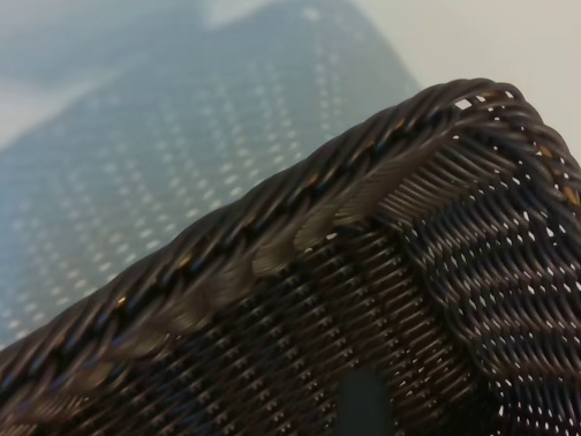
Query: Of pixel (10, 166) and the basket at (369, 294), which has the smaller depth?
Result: Closer: pixel (10, 166)
